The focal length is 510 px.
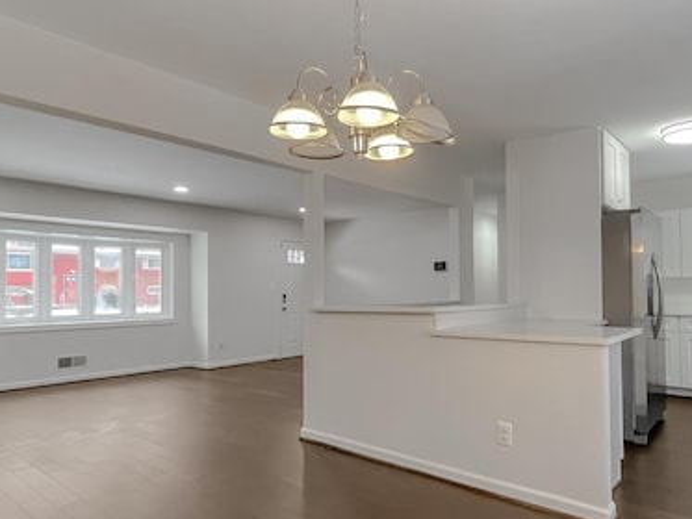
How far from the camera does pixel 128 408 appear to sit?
516 cm

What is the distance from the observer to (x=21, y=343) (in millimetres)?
6258

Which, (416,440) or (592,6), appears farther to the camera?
(416,440)

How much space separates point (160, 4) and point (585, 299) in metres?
3.63

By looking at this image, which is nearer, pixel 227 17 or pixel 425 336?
pixel 227 17

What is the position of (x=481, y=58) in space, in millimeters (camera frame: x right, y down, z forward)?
(775, -1142, 2929)

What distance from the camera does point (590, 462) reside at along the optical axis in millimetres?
2597

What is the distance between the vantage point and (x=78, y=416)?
486 cm

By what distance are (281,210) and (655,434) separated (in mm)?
5834

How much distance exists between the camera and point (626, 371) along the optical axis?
3789 mm

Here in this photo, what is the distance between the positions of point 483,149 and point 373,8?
270 cm

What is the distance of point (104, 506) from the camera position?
9.18ft

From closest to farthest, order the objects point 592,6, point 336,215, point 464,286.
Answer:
point 592,6, point 464,286, point 336,215

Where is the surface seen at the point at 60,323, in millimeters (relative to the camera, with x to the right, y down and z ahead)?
(-3698, 840, 6640)

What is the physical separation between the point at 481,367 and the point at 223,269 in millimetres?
5621

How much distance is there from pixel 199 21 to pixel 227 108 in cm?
95

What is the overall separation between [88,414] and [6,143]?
258 centimetres

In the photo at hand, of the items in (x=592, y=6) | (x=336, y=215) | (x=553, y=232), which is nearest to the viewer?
(x=592, y=6)

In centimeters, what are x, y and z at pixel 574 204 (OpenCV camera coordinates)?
(189, -45, 418)

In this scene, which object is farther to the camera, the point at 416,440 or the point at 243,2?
the point at 416,440

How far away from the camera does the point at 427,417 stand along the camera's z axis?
3.31 metres

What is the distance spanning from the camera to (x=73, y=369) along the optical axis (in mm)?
6682

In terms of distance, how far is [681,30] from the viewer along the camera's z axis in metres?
2.59
